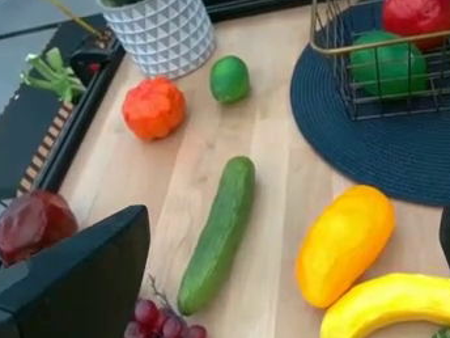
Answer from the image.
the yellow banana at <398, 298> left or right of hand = right
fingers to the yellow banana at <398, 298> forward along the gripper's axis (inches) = 6
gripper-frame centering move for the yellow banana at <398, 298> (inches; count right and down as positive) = [3, 6]
